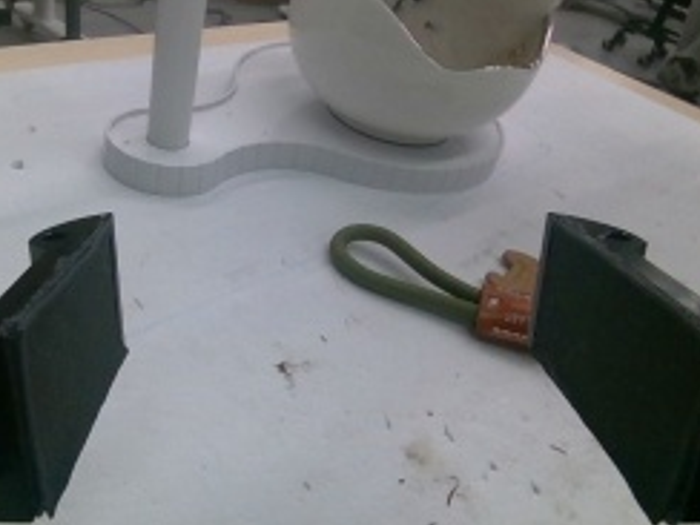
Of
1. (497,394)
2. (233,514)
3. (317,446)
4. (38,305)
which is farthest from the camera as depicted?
(497,394)

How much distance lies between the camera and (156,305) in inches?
8.72

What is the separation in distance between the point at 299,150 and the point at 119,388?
168mm

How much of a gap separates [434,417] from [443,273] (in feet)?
0.224

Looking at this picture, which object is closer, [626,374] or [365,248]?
[626,374]

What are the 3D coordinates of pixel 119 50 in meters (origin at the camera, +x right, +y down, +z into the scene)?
(-0.153, -0.141, 0.394)

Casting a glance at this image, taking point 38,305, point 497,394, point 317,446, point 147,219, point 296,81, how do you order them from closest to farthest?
point 38,305 < point 317,446 < point 497,394 < point 147,219 < point 296,81

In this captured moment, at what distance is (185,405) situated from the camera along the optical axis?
0.631ft

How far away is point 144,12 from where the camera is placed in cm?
209.3

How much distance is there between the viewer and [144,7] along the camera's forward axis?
7.035ft

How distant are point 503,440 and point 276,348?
3.27 inches

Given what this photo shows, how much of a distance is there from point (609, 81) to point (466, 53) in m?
0.298

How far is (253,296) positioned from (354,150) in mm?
118

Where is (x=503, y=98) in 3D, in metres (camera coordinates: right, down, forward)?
(0.075, -0.081, 0.318)

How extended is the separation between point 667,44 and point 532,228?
358.9 centimetres

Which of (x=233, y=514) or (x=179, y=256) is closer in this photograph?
(x=233, y=514)

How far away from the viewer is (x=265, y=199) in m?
0.295

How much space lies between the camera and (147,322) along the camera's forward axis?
0.214 m

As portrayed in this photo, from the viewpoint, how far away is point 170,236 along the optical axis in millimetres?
255

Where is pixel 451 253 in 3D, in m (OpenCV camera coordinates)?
(0.046, -0.004, 0.300)

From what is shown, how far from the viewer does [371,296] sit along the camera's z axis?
26.0cm

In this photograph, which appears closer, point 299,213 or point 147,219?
point 147,219

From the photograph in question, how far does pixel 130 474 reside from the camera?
0.169 metres
